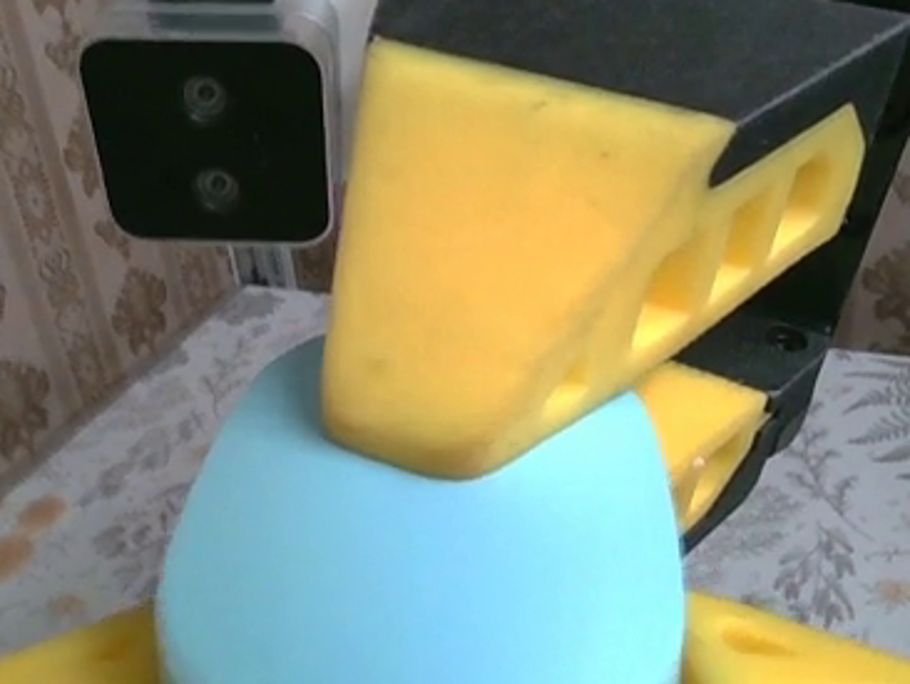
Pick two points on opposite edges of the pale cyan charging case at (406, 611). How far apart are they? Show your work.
True size ≈ 3.8 cm
Edge pixels: (157, 611), (684, 611)
Size in pixels = 684 − 157 = 527 px
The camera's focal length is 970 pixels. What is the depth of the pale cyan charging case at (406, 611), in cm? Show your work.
Depth = focal length × true size / size in pixels = 970 × 3.8 / 527 = 7.0 cm
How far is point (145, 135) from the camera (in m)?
0.166
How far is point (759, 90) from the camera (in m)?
0.082
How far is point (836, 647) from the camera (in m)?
0.074
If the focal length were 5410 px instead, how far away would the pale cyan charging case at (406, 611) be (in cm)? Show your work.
Depth = focal length × true size / size in pixels = 5410 × 3.8 / 527 = 39.0 cm
